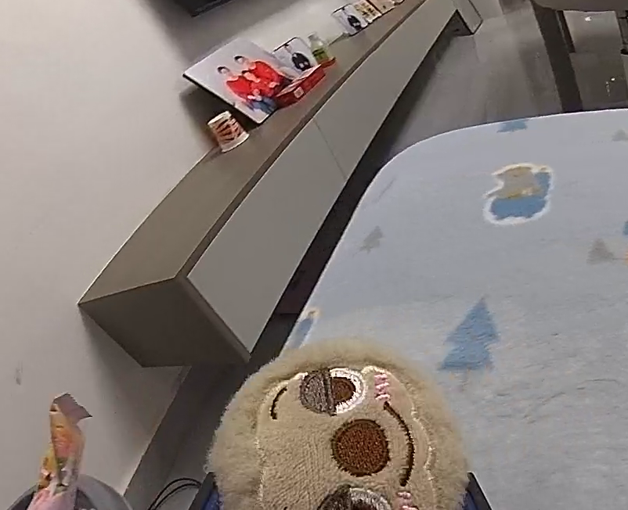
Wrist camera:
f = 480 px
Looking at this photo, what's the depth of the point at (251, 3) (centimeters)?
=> Around 146.9 cm.
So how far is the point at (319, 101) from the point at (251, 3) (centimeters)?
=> Just about 65.1 cm.
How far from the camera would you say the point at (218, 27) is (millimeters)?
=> That's 1318 mm.
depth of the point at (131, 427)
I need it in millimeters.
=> About 899 mm.
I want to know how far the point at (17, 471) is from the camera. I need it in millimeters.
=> The camera is 680 mm from the point at (17, 471).
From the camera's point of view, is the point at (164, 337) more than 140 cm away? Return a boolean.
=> false
